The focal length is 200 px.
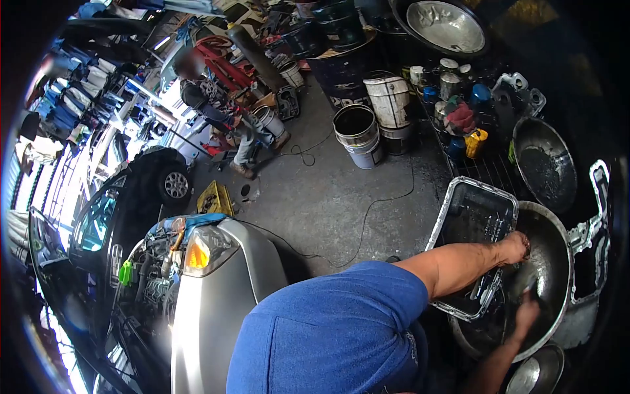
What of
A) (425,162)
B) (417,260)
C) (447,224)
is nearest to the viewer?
(417,260)

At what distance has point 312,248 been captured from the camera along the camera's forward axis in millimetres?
1603

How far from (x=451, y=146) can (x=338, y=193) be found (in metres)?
1.090

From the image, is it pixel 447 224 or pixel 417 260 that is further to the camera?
pixel 447 224

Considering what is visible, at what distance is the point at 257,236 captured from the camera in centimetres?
107.4

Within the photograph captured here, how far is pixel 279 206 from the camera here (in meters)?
1.910

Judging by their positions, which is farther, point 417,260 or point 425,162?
point 425,162

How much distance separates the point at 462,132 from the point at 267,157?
2.001 metres

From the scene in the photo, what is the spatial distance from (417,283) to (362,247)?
1.254 m

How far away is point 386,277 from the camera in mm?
227

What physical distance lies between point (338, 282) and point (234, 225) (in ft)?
3.245

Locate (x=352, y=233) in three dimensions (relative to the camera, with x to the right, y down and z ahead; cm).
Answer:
(28.3, 20.9, 151.2)

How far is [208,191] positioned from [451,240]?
2532 millimetres

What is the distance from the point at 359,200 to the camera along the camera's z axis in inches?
62.21

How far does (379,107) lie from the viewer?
113.5 centimetres

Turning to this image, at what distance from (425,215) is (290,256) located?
1.121 m

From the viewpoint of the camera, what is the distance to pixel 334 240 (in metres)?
1.556

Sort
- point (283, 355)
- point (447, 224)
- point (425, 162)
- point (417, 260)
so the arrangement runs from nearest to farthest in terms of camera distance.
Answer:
point (283, 355) → point (417, 260) → point (447, 224) → point (425, 162)

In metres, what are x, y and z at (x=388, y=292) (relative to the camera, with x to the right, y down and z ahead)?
(0.082, 0.097, 0.203)

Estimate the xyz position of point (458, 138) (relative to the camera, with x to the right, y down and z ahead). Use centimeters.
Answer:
(59.6, -28.1, 64.9)

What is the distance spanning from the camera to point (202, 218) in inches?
42.10

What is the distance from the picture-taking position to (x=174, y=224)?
1054 mm

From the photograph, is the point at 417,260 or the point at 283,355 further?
the point at 417,260
